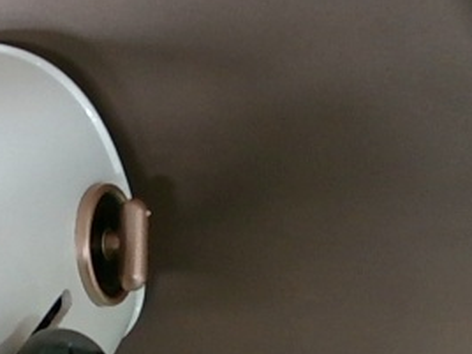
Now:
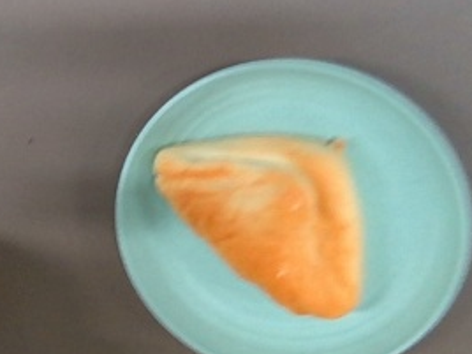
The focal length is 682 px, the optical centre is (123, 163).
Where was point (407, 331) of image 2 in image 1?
out of view
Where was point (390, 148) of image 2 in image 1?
out of view
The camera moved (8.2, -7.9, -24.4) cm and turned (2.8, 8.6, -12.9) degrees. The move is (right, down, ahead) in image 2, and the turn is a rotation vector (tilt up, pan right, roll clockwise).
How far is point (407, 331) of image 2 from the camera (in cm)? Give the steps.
In image 1: out of view, so can't triangulate
Depth by eye ≈ 39.2 cm
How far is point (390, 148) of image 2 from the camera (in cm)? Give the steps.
In image 1: out of view, so can't triangulate
Depth by eye ≈ 37.4 cm
